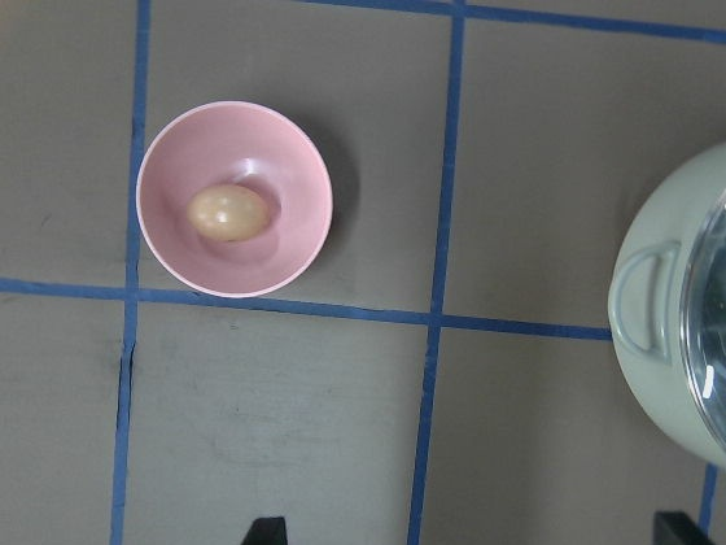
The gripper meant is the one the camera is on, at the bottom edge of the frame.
(1) Along the gripper's forward direction, how far do the fingertips have left to the pot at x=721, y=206? A rough figure will do. Don't use digits.
Solution: nineteen centimetres
(2) To aim straight at the pot, how far up or down in the gripper's own frame should the gripper travel? A rough figure will do. Don't use digits.
Solution: ten centimetres up
(3) For the next grasp on the egg, shift left or shift right?
Solution: left
(4) Is it an upward or downward move in the gripper's image to point at the egg?
Solution: up
